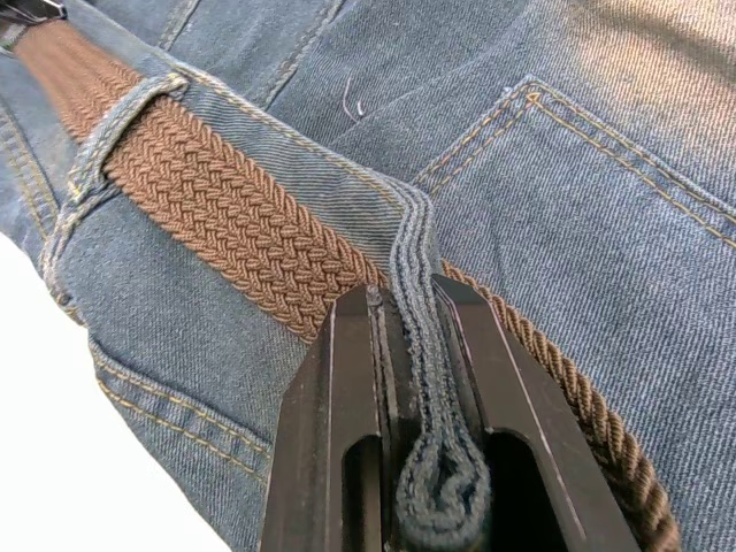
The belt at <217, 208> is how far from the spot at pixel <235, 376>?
4.2 centimeters
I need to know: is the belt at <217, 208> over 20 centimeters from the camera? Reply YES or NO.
NO
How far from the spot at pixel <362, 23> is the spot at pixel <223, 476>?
14.5 centimeters
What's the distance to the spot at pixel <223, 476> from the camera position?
10.1 centimeters
